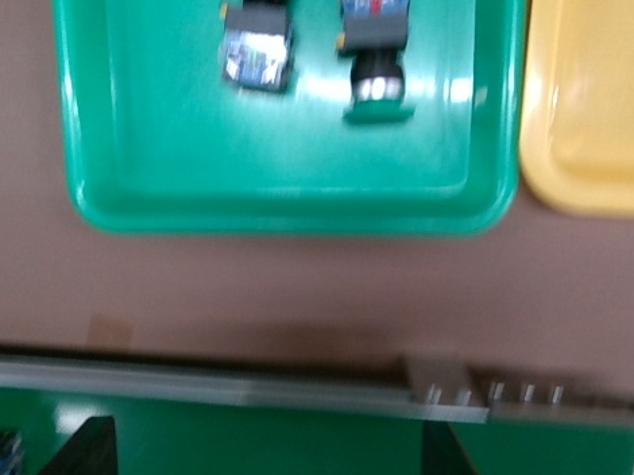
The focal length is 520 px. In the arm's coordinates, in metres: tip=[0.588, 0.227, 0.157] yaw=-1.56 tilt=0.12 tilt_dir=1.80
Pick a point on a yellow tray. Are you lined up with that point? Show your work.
Yellow tray: pixel (630, 123)
Where the gripper would land: (318, 303)
Offset right in the picture ≈ 0.174 m
Offset up in the picture ≈ 0.106 m
Picture right, in the arm's axes = (cos(yaw), sin(yaw)) = (cos(-1.56), sin(-1.56)) = (0.011, -1.000)
Picture up, in the arm's axes = (-sin(yaw), cos(yaw)) = (1.000, 0.011)
Move = offset right × picture right + offset up × picture up = 0.174 × (0.011, -1.000) + 0.106 × (1.000, 0.011) = (0.108, -0.173) m
New position = tip + move = (0.588, 0.227) + (0.108, -0.173) = (0.696, 0.054) m
Length of the move = √(0.108² + (-0.173)²) = 0.204 m
Lined up (within 0.02 m)? 0.204 ≥ 0.02, so no
